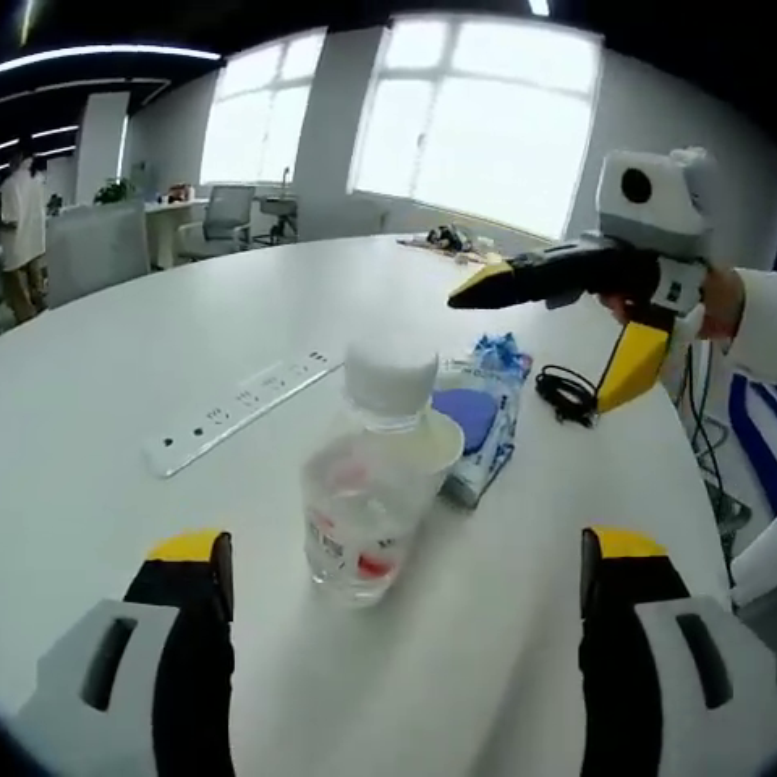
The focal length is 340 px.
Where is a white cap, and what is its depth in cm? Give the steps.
Location: (390, 376)
Edges: (345, 368), (432, 386)
Span in the image = sqrt((432 - 345)^2 + (386 - 368)^2) = 89 px
Physical span: about 3.0 cm
Depth = focal length * physical span / span in the image = 340 * 3.0 / 89 = 11.5 cm
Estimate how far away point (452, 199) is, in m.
2.218
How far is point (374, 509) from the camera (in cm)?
12.5
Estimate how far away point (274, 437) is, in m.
0.307
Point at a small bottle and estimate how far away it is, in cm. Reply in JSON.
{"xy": [373, 478], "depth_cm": 12.2}
